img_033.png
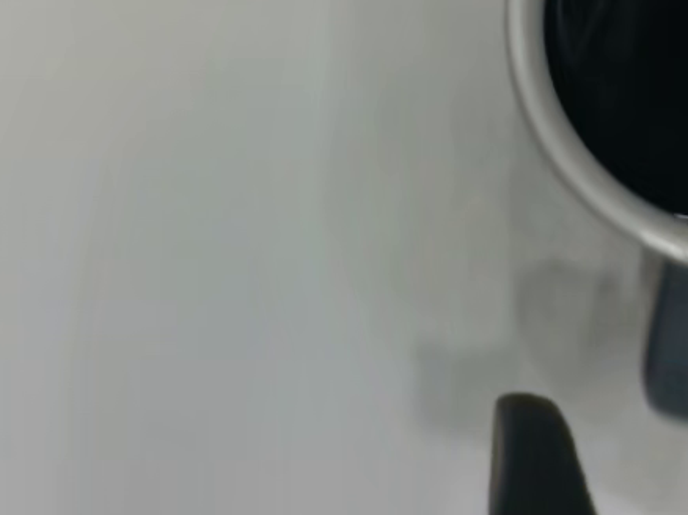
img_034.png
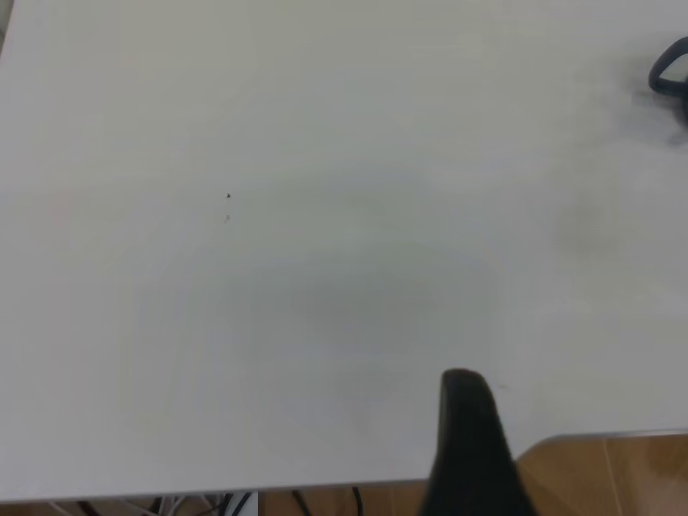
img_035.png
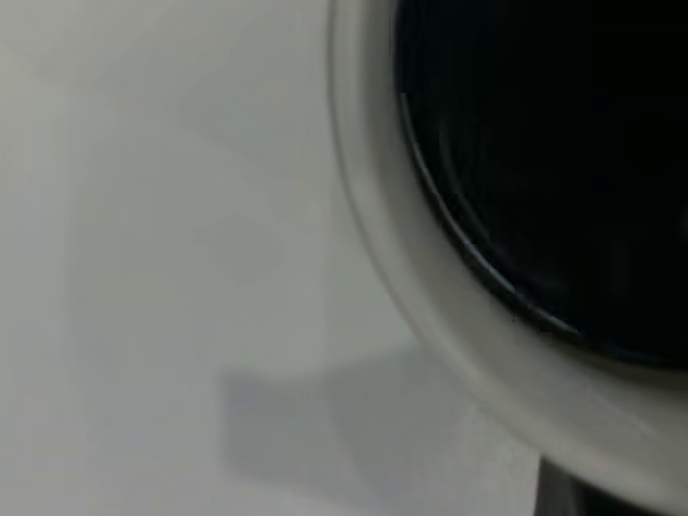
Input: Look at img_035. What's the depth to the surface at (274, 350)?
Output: 21.5 cm.
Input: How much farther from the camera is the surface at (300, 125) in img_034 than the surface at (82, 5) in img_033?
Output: 29.0 cm.
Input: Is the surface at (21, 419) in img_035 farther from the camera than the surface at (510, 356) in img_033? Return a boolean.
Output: False
